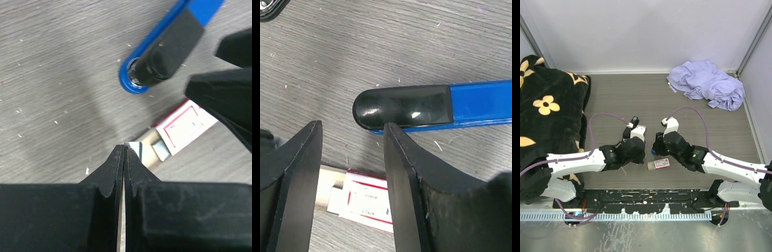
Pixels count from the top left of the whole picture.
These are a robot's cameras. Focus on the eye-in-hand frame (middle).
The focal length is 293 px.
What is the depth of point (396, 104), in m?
0.185
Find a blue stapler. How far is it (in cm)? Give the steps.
Position in the image: (471, 107)
Opposite edges: (463, 83), (466, 126)
Size in pixels = sqrt((466 - 463)**2 + (126 - 83)**2) = 43 px
True size ~ 2.8 cm
Distance from the camera = focal length * true size / size in pixels = 293 * 2.8 / 43 = 19.1 cm
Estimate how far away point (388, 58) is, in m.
0.249
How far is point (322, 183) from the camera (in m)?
0.248
